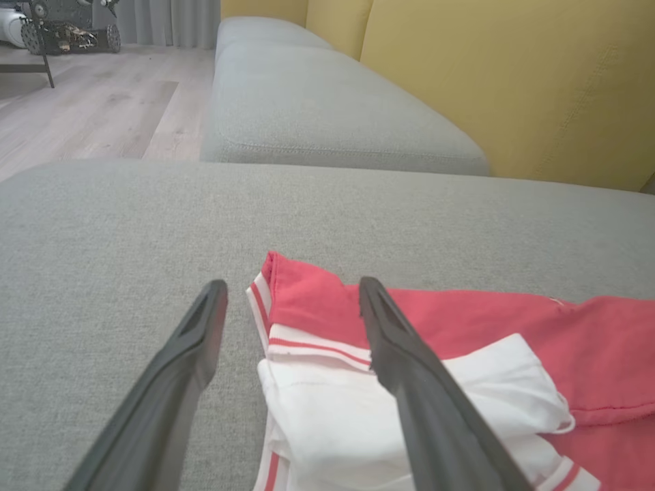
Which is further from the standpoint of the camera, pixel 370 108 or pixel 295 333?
pixel 370 108

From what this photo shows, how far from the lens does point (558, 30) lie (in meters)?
0.622

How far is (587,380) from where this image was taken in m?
0.202

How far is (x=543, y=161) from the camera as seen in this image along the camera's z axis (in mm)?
671

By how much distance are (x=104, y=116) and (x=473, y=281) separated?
1734 mm

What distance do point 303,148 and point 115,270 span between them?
0.414 metres

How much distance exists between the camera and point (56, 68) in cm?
198.1

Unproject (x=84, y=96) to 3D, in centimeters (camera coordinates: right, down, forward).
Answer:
(-126.4, -78.4, 161.0)

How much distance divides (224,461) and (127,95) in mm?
2088

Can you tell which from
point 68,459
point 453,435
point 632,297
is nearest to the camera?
point 453,435

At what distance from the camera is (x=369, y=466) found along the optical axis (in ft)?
0.430

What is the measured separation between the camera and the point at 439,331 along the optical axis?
0.209 m

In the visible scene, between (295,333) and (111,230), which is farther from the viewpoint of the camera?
(111,230)

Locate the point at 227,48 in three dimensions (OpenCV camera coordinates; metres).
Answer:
(-0.383, -0.755, 1.260)

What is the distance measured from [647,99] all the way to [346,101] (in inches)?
20.42

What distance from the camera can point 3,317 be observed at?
0.179 m

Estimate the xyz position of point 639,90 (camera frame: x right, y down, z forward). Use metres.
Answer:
(0.514, -0.256, 0.587)

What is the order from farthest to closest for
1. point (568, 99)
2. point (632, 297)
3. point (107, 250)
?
1. point (568, 99)
2. point (632, 297)
3. point (107, 250)

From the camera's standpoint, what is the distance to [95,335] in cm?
18.0

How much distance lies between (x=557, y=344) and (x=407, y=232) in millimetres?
138

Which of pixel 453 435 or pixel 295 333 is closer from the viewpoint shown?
pixel 453 435

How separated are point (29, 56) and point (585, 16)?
316.3 cm

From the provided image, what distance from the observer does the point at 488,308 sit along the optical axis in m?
0.221
